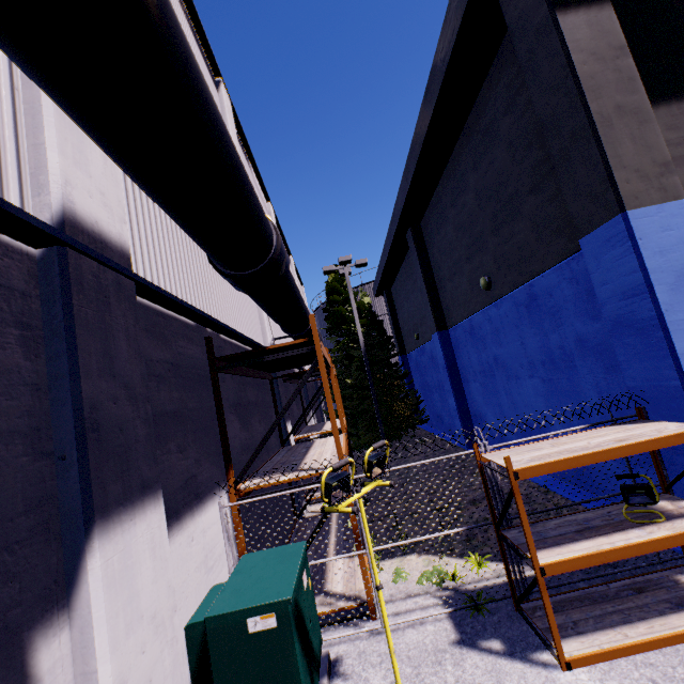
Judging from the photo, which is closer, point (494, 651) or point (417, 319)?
point (494, 651)

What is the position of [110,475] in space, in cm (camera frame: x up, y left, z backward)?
(-106, 184, -272)

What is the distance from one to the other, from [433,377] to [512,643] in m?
15.1

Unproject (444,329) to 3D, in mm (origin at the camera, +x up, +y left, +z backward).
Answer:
(532, -4418, -14805)

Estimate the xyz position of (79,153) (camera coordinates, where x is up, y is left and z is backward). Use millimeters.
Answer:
(1765, 2454, -3199)

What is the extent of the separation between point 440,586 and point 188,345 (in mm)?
5489

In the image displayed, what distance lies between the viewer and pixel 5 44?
1.83 metres

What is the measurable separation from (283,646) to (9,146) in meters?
4.96

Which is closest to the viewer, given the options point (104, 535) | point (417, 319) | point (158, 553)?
point (104, 535)

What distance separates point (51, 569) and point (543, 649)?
5.10 metres

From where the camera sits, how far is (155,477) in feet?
10.8

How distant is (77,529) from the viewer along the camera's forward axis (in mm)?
2426

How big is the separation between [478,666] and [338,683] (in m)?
1.69

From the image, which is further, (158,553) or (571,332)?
(571,332)

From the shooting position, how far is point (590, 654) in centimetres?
371

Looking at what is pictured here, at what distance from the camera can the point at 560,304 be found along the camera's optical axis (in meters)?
7.37

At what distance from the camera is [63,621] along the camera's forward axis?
7.55 feet

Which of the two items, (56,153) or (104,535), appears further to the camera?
(56,153)

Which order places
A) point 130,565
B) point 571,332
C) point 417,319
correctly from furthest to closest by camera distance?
point 417,319, point 571,332, point 130,565

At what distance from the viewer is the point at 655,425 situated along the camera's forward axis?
14.9 ft

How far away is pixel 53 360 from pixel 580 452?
5.43 m

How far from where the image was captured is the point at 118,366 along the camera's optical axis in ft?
10.2

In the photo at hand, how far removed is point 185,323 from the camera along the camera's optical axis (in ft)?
17.2
